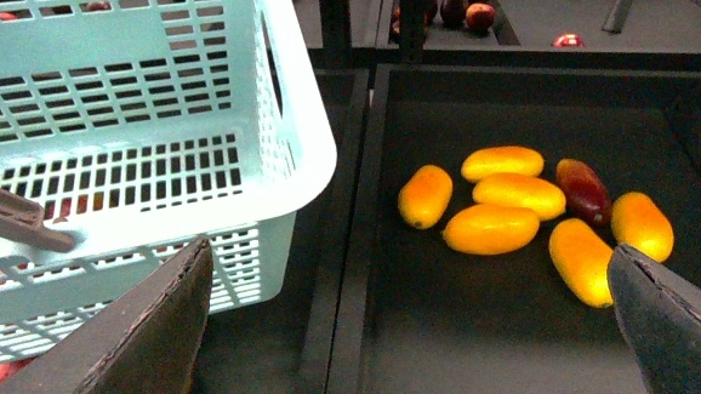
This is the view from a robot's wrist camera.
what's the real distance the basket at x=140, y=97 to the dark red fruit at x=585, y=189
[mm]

551 mm

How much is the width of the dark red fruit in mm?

52 mm

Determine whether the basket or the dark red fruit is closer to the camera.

the basket

